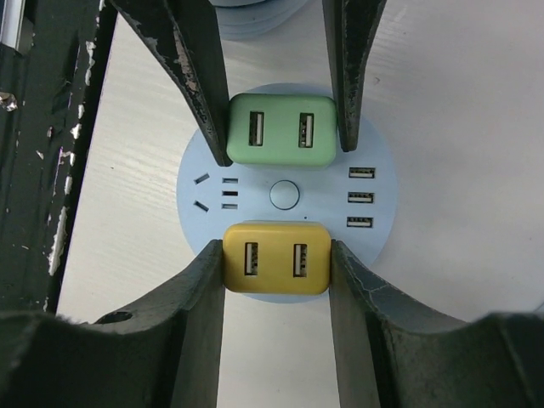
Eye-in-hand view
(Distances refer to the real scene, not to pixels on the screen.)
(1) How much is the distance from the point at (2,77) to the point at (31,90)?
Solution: approx. 0.019 metres
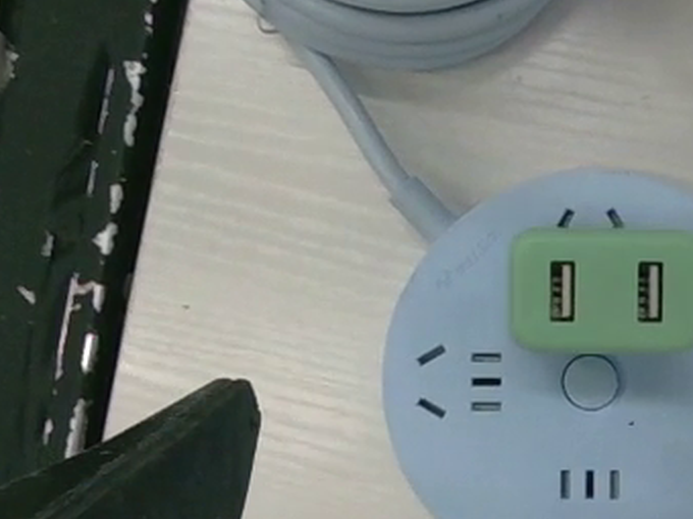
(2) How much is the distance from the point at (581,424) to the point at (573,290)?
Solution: approx. 0.057 metres
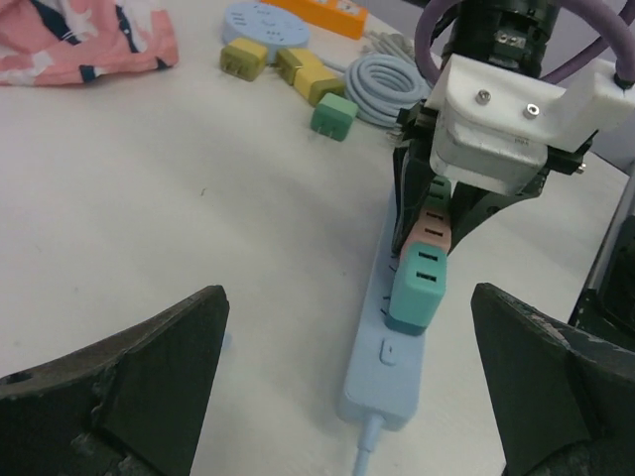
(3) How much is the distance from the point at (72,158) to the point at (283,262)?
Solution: approx. 0.190 metres
